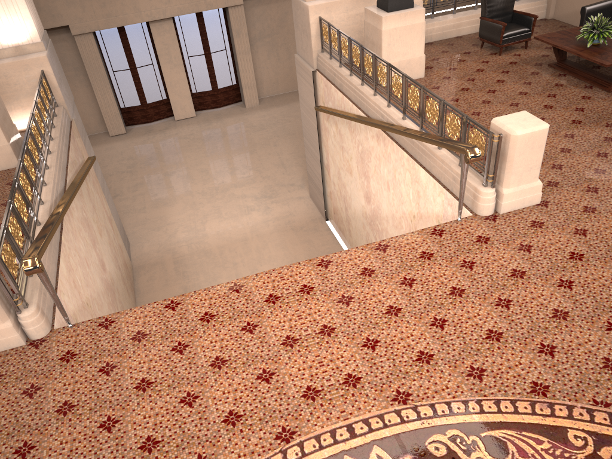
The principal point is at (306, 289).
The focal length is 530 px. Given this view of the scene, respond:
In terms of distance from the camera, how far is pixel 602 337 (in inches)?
150

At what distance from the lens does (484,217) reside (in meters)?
5.08

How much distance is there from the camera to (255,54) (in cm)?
1538

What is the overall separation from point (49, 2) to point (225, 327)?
40.4ft

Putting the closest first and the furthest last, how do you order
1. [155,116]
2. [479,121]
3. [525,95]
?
[479,121]
[525,95]
[155,116]

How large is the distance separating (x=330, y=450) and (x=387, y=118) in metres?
4.61

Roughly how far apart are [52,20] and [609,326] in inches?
556

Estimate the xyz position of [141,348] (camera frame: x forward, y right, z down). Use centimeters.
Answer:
(420, -131, 46)

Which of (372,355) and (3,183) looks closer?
(372,355)

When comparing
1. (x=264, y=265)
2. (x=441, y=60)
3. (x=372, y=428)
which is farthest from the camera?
(x=264, y=265)

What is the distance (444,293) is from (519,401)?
1137mm

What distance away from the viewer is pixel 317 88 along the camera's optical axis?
8.97m

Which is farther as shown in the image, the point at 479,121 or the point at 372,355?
the point at 479,121

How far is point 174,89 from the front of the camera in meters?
14.9

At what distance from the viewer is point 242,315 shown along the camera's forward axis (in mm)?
4377

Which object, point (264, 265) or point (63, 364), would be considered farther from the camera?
point (264, 265)

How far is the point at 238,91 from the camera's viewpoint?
1582 centimetres

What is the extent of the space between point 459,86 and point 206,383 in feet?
19.7

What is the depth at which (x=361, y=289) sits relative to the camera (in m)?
4.47

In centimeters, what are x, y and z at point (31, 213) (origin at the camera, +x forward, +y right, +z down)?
(519, -270, -75)

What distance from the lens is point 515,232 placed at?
4860 mm

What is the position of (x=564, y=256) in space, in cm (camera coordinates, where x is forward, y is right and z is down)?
(453, 222, -29)

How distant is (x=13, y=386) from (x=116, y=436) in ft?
3.55
